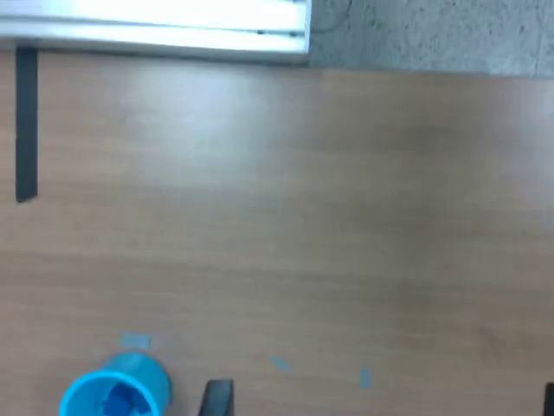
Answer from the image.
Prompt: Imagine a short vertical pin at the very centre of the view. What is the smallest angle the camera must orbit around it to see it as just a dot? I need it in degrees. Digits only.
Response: 6

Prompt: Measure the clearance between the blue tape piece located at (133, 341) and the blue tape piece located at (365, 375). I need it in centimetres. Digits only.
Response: 22.8

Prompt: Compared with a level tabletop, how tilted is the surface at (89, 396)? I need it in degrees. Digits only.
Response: 77

